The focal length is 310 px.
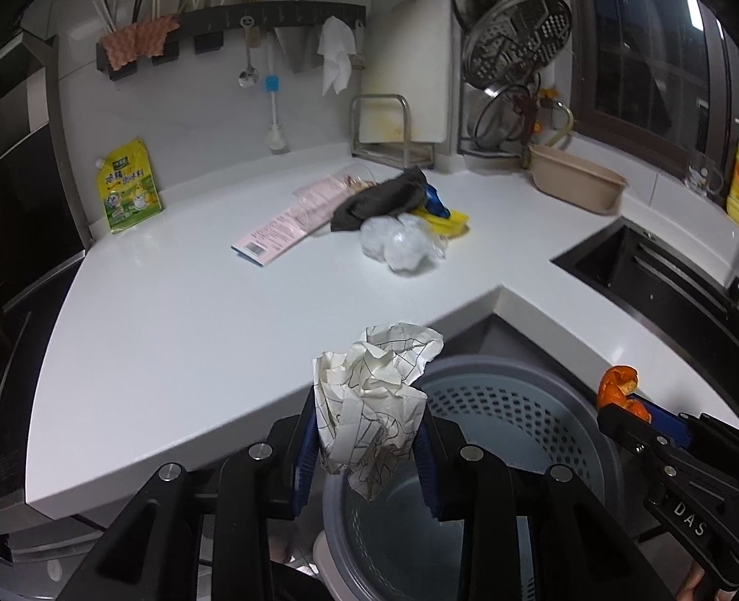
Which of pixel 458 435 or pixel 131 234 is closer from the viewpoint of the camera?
pixel 458 435

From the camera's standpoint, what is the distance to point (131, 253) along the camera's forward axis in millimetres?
373

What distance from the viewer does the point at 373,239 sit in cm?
29.0

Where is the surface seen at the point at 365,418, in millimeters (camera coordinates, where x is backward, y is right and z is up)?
(-91, -1, -37)

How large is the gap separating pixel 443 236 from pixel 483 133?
0.361 m

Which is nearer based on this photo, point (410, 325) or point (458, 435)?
point (458, 435)

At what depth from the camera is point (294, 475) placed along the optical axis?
0.066 metres

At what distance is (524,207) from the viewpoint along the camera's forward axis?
455mm

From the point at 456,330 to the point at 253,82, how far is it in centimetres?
61.3

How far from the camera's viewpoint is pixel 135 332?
0.230 metres

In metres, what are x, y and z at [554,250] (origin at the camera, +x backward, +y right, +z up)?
(-0.336, 0.236, 0.067)

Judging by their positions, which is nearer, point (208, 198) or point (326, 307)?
point (326, 307)

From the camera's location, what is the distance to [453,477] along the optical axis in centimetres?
6.7

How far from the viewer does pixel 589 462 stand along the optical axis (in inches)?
8.25

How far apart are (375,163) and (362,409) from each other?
0.672 metres

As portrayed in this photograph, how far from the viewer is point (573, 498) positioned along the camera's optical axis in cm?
5.0

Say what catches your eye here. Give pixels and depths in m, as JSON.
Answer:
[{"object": "crumpled paper", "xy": [373, 383], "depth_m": 0.098}]
